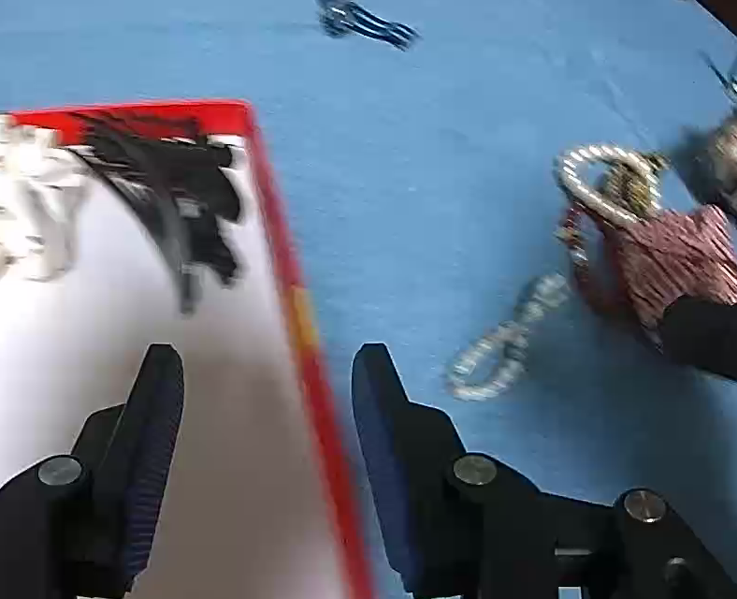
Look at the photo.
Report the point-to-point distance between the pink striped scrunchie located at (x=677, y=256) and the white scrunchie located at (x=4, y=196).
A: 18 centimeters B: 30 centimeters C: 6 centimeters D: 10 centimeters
B
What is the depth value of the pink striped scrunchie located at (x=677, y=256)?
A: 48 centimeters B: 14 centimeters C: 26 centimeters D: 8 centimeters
C
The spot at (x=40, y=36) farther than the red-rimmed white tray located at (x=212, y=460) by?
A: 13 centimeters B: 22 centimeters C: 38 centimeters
A
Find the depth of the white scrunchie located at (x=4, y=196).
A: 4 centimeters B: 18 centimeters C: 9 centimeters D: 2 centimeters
B
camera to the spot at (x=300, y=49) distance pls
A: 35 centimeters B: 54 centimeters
A
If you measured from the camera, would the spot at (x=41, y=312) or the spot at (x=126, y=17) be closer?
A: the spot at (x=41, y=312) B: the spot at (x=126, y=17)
A
